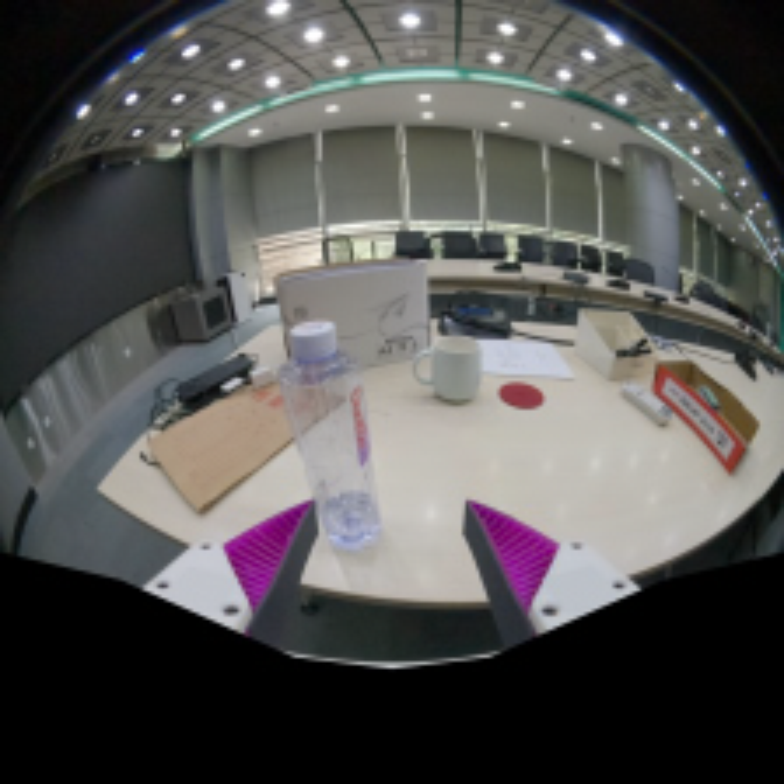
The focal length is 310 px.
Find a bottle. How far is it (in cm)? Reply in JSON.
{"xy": [323, 390], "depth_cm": 19.9}
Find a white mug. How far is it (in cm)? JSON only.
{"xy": [456, 372], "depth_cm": 50.2}
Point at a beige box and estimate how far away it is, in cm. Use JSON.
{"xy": [600, 334], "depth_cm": 63.2}
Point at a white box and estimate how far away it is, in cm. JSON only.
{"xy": [379, 313], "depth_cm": 62.3}
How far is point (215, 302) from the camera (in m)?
3.397
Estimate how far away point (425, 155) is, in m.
4.028
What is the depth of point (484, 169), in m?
4.141
